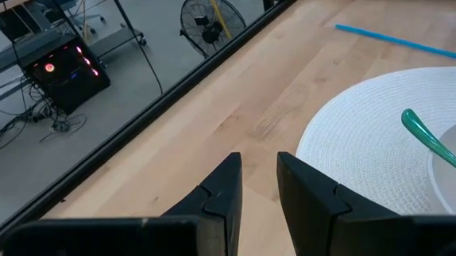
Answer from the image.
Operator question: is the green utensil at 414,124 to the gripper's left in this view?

Nope.

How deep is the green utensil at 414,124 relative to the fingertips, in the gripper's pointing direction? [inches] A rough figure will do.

4 in.

